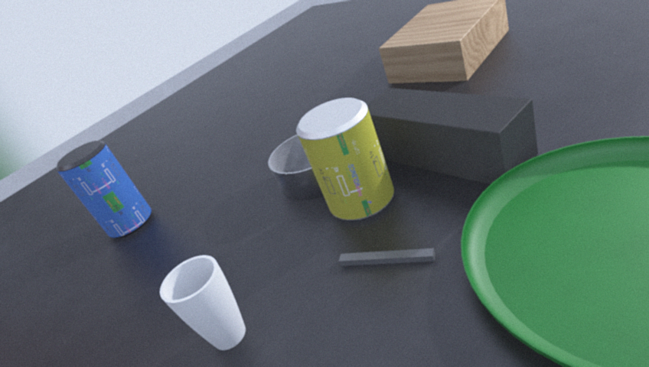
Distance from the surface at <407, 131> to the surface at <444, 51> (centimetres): 21.3 centimeters
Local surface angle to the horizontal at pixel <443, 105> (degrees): 0°
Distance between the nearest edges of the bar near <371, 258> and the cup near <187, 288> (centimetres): 10.1 centimeters
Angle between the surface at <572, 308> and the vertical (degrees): 90°
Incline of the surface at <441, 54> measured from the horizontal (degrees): 90°
